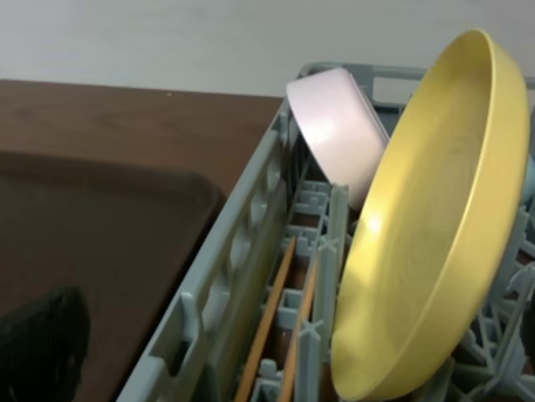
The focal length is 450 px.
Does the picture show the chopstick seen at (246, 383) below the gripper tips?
yes
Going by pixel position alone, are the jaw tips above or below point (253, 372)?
above
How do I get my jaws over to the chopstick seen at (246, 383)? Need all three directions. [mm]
29 left, 142 down, 97 forward
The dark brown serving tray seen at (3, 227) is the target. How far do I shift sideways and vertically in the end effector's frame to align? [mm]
253 left, 139 down
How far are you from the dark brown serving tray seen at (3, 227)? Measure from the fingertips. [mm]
377
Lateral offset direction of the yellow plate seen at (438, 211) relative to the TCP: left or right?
right
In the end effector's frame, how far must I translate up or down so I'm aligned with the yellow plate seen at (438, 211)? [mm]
61 down
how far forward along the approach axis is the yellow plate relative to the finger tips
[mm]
143
